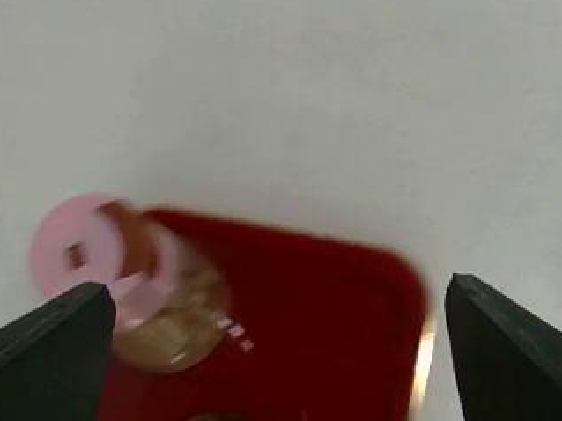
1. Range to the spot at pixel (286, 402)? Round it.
The camera is 33 centimetres from the spot at pixel (286, 402).
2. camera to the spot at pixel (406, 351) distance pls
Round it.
33 centimetres or so.
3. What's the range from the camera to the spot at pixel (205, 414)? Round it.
It's roughly 33 centimetres from the lens.
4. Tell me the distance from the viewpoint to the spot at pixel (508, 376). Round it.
The depth is 11 centimetres.
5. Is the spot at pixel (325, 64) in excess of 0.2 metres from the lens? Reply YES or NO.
YES
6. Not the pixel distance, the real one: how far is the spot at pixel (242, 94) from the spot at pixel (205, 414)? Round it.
Just about 17 centimetres.
